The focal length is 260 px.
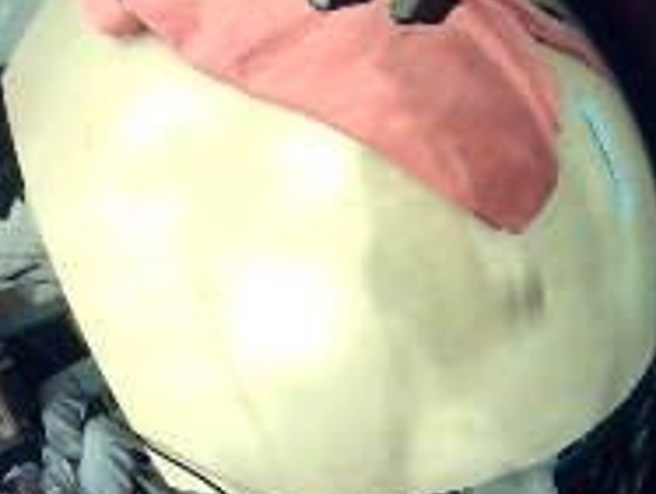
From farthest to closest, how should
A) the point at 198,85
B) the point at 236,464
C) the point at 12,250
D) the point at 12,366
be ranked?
the point at 12,250 > the point at 12,366 > the point at 236,464 > the point at 198,85

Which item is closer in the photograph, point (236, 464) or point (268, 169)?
point (268, 169)

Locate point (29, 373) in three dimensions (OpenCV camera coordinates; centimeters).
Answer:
(-182.0, 75.2, 77.5)

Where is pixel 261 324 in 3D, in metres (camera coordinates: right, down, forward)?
(-0.045, 0.055, 0.180)

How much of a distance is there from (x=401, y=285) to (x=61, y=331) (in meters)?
2.047

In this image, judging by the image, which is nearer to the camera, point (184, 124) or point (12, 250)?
point (184, 124)

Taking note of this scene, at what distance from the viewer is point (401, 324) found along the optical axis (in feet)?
0.559

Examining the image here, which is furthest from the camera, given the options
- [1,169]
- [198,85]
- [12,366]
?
[12,366]

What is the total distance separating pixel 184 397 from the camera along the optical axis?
0.640 feet

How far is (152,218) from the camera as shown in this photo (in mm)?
181

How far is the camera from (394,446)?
0.581 feet

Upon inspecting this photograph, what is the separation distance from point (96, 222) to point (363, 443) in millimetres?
312

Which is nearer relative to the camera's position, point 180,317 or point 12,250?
point 180,317

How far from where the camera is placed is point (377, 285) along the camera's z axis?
170 millimetres

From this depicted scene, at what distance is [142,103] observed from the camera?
17.2cm

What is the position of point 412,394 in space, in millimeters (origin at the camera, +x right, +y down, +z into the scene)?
(66, 95, 173)

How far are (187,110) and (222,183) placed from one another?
2.56 inches

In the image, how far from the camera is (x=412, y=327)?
170 millimetres

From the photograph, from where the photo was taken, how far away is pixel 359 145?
16.3cm

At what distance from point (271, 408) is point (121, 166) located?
247 mm

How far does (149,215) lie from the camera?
18.1cm

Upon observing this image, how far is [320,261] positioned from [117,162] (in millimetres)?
192

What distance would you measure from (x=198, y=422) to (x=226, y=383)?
6.9cm
